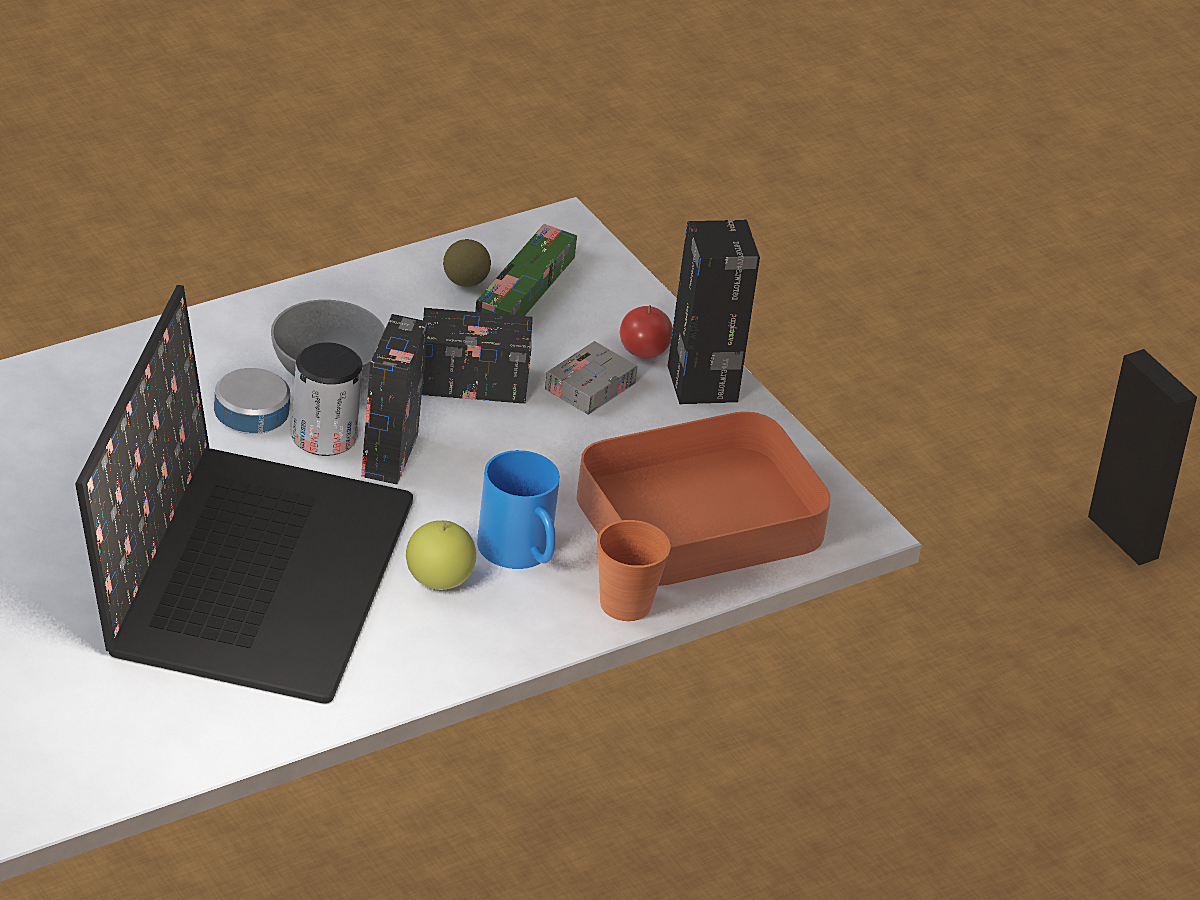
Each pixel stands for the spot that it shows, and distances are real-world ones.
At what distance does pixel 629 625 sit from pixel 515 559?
0.15 meters

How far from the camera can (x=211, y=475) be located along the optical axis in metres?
4.61

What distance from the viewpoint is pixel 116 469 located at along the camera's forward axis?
4.34 meters

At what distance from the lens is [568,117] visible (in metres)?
6.85

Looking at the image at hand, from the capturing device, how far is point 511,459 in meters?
4.56

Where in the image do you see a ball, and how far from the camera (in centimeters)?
[467, 263], 491.1 centimeters

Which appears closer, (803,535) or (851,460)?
(803,535)

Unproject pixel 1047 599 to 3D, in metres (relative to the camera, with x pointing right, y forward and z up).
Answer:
(0.645, 6.005, -0.216)

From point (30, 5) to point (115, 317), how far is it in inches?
34.18

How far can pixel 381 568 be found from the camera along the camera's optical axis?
14.813 feet

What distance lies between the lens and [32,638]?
14.400 ft

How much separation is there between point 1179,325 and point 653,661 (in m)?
1.23

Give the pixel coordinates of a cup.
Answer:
(630, 567)

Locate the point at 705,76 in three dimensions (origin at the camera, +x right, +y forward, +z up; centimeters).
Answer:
(17.7, 698.5, 62.6)

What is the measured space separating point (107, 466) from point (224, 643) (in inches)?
9.23

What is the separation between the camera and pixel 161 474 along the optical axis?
4.49 metres

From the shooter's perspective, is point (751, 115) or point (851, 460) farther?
point (751, 115)

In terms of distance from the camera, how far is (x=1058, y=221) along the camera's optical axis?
265.91 inches

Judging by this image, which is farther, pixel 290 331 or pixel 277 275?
pixel 277 275
